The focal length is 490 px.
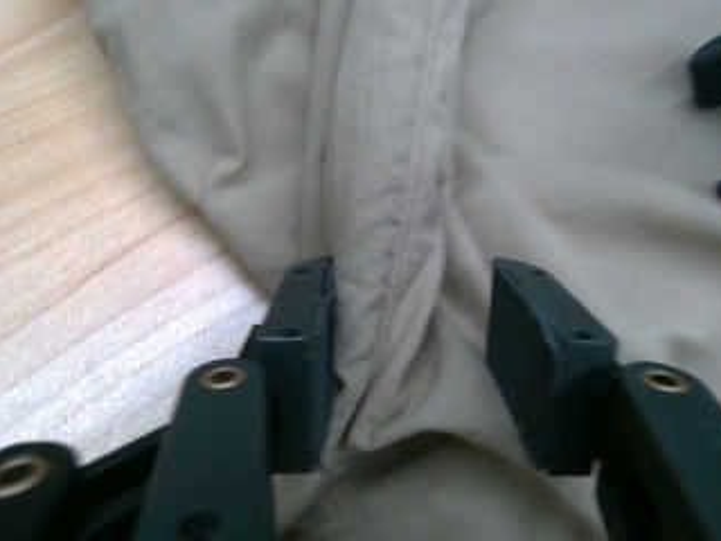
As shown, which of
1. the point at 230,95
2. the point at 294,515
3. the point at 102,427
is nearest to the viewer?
the point at 294,515

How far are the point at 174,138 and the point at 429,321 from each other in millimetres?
79

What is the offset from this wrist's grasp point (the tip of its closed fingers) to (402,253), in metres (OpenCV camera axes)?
(-0.003, -0.005, -0.016)

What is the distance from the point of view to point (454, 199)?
0.414 feet

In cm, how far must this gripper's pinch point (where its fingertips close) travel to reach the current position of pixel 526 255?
3.1

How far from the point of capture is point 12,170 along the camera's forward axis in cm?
13.2

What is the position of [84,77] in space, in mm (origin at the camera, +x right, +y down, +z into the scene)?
(-84, -59, 149)

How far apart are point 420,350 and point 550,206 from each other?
0.203 feet

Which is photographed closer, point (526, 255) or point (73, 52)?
point (526, 255)

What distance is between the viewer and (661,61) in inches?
7.06

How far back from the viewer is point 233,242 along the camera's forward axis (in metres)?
0.113

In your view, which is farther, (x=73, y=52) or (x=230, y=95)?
(x=73, y=52)

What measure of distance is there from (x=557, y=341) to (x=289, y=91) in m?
0.096

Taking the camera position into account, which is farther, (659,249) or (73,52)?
(73,52)

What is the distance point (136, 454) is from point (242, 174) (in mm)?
74

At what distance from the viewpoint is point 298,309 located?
0.080m

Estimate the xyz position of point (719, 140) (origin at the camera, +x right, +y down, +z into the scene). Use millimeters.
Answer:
(125, -45, 167)

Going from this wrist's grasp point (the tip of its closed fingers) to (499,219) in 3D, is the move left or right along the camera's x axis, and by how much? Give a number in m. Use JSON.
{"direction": "right", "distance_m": 0.024}

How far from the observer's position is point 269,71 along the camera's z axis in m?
0.132

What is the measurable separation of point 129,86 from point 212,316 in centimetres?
6.6

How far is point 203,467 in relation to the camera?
5.3 centimetres

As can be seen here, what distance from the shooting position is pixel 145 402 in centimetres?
11.1

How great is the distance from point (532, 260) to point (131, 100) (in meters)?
0.112

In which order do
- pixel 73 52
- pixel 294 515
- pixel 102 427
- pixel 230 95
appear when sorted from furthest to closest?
1. pixel 73 52
2. pixel 230 95
3. pixel 102 427
4. pixel 294 515

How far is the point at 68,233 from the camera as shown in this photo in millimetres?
126

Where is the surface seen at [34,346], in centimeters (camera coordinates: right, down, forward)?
(-7.5, 1.7, 11.3)

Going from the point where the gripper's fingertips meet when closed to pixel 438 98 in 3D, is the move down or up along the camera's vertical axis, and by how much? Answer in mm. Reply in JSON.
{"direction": "up", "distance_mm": 38}
